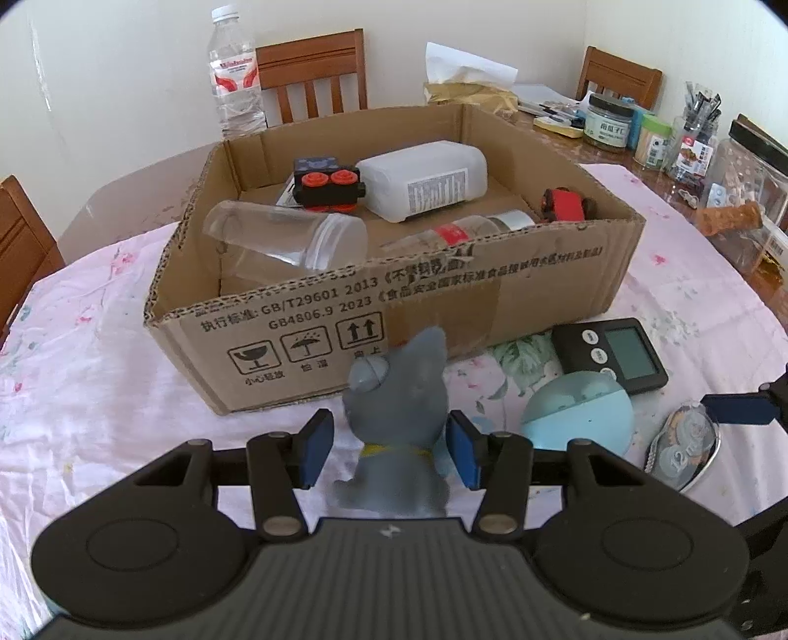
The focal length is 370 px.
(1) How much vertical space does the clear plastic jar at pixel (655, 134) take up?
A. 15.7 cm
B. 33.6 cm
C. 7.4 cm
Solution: C
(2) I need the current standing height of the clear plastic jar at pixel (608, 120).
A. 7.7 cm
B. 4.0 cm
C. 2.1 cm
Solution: A
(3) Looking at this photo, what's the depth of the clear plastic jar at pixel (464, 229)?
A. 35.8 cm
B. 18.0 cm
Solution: B
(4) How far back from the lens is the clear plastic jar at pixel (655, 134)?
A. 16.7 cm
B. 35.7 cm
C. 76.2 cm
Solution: B
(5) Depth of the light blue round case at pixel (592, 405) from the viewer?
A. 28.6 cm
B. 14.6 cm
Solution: B
